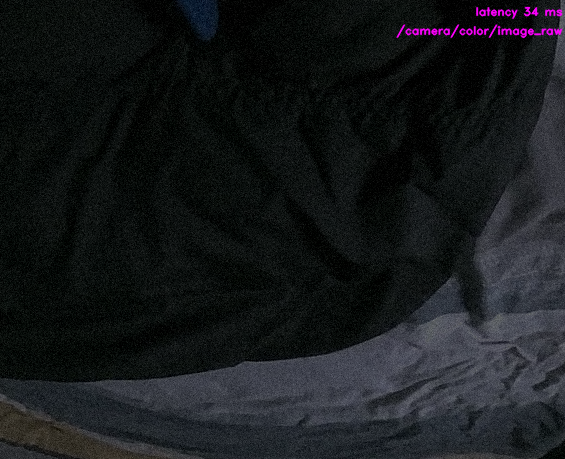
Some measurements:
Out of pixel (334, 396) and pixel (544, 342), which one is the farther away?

Pixel (334, 396)

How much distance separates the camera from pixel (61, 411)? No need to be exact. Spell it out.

Seven hundred sixty-two millimetres

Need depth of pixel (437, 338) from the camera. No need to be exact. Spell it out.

Four hundred twenty-five millimetres

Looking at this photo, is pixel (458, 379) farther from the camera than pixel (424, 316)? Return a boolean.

True

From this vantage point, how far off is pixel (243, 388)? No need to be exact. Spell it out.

Five hundred thirty-two millimetres

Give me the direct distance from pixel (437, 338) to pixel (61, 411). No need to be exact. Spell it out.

Seven hundred eighty-five millimetres

